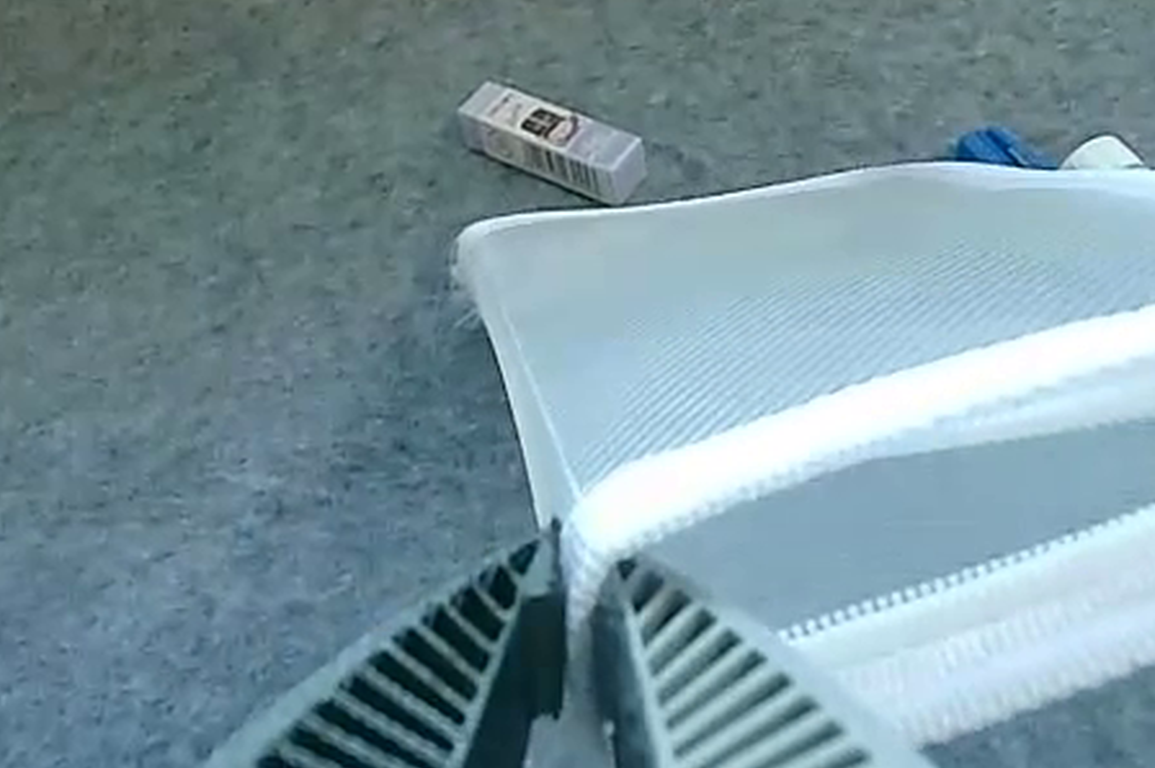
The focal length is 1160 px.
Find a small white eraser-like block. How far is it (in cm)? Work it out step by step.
Position in the image: (537, 135)
Endpoints: (538, 177), (564, 110)
Span in pixels = √((564 − 538)² + (177 − 110)²) = 72 px
True span ≈ 2.1 cm
Distance from the camera = focal length × true span / span in pixels = 1160 × 2.1 / 72 = 33.8 cm
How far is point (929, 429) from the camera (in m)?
0.124
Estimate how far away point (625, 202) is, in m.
0.330
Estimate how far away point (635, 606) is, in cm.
12.0
